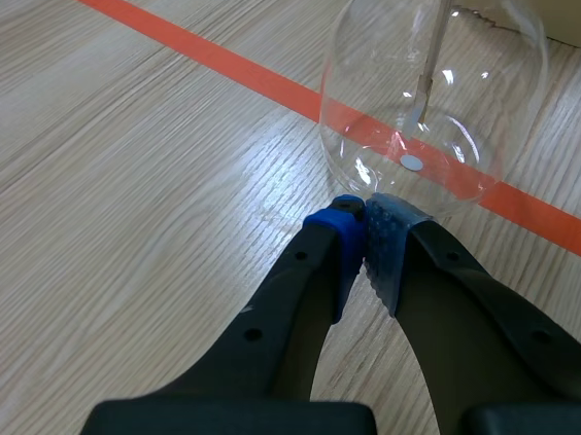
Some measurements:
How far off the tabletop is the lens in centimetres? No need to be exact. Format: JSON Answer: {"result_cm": 17}
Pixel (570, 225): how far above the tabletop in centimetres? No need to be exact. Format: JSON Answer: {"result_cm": 0}
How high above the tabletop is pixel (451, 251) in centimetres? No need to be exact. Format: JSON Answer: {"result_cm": 8}
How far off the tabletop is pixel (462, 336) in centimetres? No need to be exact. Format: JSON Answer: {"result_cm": 8}
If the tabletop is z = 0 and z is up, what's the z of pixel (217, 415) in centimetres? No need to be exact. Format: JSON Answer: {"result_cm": 12}
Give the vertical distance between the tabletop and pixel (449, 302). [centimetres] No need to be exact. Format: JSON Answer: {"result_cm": 8}
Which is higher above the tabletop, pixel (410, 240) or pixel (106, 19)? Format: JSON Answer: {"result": "pixel (410, 240)"}
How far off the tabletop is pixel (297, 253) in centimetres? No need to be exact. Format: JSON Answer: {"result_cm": 8}
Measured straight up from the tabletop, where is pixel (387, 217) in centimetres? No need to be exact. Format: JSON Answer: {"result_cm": 7}
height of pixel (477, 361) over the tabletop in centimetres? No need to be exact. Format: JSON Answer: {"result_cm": 8}
